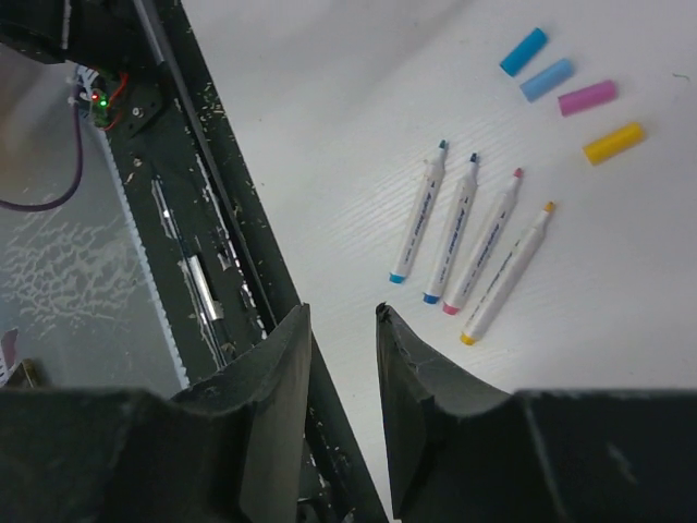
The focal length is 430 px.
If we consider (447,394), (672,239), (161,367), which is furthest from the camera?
(161,367)

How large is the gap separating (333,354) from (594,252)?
209 mm

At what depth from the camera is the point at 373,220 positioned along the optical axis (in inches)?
13.40

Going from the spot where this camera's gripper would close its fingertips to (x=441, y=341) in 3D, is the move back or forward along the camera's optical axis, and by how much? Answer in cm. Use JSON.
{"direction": "forward", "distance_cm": 16.6}

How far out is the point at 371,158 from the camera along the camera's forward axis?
0.340m

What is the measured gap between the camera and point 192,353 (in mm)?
429

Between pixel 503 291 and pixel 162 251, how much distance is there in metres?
0.343

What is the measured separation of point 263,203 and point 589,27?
280 millimetres

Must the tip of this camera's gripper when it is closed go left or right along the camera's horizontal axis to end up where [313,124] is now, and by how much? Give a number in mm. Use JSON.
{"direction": "left", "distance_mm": 29}

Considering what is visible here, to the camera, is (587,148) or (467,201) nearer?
(587,148)

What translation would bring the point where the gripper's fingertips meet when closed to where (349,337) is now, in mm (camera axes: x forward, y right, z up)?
(203, 2, -45)

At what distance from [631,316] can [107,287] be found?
0.514 metres

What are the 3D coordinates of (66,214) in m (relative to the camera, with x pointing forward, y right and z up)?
(0.532, -0.355, 0.062)

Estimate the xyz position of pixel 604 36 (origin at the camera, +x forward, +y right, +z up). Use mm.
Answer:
(265, 161, 142)

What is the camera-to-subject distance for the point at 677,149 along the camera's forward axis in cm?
24.8

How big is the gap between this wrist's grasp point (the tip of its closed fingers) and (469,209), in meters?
0.188

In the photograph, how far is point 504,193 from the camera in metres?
0.288

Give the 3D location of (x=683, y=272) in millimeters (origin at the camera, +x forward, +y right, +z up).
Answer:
(248, 197, -6)

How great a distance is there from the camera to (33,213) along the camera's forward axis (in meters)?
0.568

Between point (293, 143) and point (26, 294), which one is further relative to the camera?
point (26, 294)

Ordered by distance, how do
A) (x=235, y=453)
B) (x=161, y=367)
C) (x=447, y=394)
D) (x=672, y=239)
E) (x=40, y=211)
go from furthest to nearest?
1. (x=40, y=211)
2. (x=161, y=367)
3. (x=672, y=239)
4. (x=447, y=394)
5. (x=235, y=453)

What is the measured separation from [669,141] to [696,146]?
14 mm

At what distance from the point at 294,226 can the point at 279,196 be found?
0.032 m

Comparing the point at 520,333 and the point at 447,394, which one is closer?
the point at 447,394

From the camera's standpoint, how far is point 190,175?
43.2 cm

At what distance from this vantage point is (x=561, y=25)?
276 mm

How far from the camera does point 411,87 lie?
0.324 m
